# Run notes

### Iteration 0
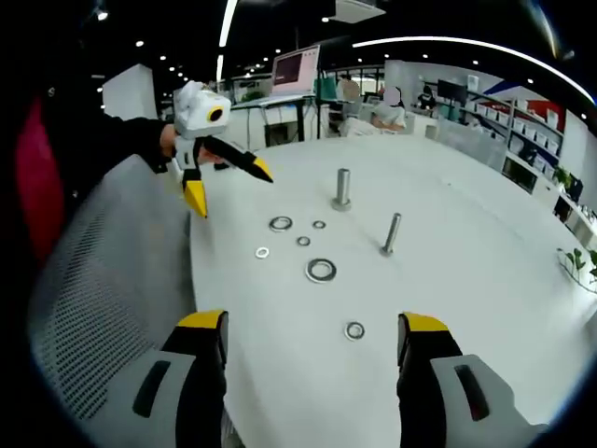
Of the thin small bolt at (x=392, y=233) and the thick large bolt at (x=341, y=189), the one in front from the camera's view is the thin small bolt.

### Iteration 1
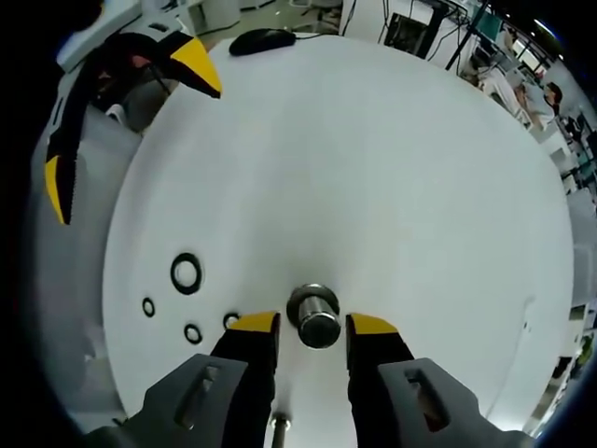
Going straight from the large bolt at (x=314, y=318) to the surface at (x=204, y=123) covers 22 centimetres.
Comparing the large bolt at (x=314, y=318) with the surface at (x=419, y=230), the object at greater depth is the surface at (x=419, y=230).

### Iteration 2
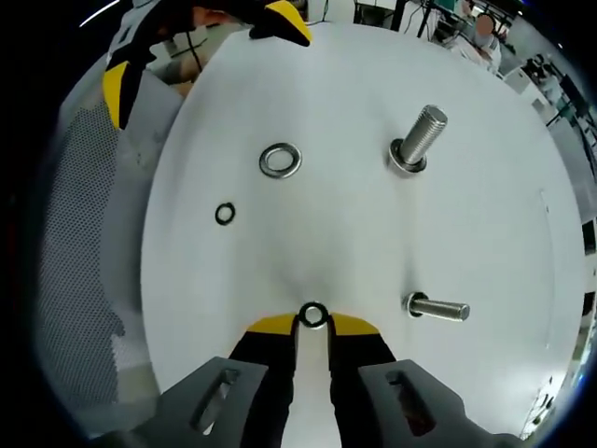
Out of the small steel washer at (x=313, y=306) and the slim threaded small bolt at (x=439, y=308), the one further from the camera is the small steel washer.

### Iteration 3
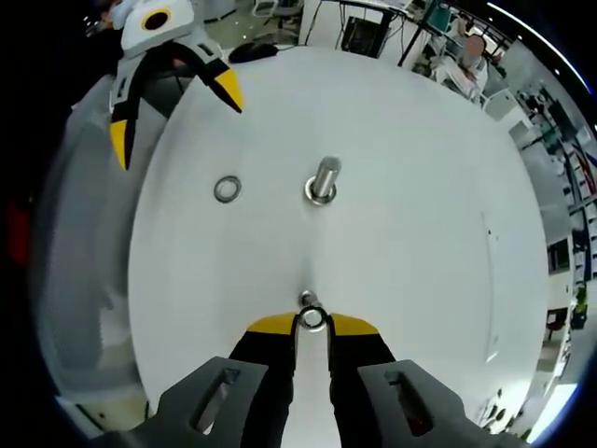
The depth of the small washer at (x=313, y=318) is 13 centimetres.
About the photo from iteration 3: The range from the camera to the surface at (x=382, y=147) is 26 centimetres.
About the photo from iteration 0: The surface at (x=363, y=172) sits 45 centimetres from the camera.

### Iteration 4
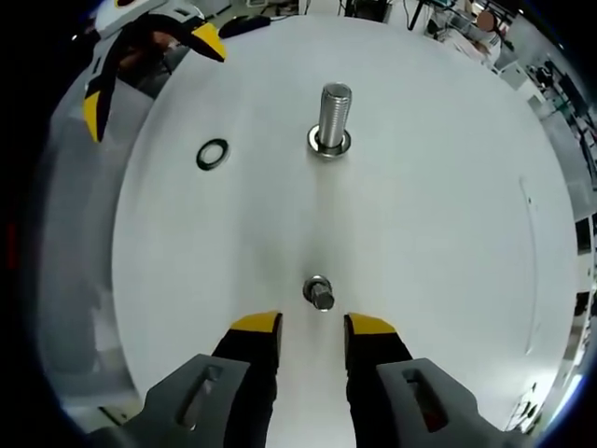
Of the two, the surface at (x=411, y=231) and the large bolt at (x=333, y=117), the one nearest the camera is the large bolt at (x=333, y=117).
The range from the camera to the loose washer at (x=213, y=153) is 16 centimetres.

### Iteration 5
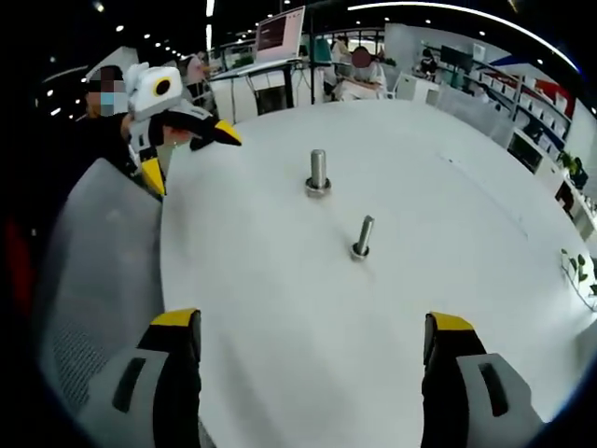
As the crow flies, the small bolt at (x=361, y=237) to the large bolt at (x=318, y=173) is 11 centimetres.
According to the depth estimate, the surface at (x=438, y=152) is 37 centimetres from the camera.
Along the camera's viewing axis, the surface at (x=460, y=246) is 21 centimetres out.
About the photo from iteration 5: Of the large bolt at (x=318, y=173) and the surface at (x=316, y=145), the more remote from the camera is the surface at (x=316, y=145).
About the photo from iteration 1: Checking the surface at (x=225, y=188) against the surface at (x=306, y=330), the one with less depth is the surface at (x=306, y=330).
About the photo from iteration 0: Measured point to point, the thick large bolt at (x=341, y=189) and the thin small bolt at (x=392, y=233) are 11 centimetres apart.
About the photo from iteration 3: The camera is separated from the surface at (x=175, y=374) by 15 centimetres.
